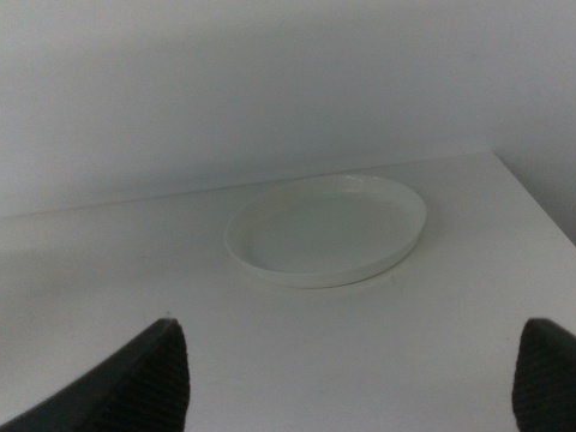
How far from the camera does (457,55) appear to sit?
0.572m

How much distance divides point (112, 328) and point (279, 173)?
28.4 cm

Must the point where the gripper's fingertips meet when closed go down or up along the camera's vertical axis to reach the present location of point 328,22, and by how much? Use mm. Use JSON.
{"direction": "up", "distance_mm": 231}

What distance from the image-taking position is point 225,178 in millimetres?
653

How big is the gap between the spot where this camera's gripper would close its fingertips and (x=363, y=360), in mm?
257

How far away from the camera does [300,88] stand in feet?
1.954

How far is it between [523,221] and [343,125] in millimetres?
226

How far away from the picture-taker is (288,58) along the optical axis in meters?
0.580

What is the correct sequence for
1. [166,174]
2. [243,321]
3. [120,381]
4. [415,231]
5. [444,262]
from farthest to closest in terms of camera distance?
[166,174], [415,231], [444,262], [243,321], [120,381]

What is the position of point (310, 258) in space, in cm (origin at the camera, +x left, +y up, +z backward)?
(-2.0, -3.7, -47.6)

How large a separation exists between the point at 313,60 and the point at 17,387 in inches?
15.89

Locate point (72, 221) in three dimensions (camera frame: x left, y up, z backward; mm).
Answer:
(231, -6, -603)

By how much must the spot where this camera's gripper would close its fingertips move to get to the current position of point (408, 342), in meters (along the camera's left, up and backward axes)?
(-0.069, -0.056, -0.255)

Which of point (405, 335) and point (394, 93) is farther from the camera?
point (394, 93)

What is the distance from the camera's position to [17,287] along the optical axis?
50.2 centimetres

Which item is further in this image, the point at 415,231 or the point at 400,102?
the point at 400,102

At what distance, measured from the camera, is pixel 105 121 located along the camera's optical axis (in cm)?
62.2

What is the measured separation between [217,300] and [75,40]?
1.071ft

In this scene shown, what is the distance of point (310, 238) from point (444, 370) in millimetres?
196

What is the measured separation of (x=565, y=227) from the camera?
67.3 centimetres

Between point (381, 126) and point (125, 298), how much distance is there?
1.086 ft

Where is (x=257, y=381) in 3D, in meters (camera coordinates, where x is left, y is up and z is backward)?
(0.020, -0.109, -0.361)

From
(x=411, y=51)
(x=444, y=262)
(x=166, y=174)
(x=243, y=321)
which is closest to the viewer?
(x=243, y=321)

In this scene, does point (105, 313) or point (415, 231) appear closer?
point (105, 313)

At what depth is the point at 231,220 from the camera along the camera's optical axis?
1.733 feet

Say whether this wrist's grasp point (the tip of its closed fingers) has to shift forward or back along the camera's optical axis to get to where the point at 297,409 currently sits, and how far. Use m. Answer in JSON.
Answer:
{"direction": "forward", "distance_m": 0.218}

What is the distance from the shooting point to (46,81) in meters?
0.600
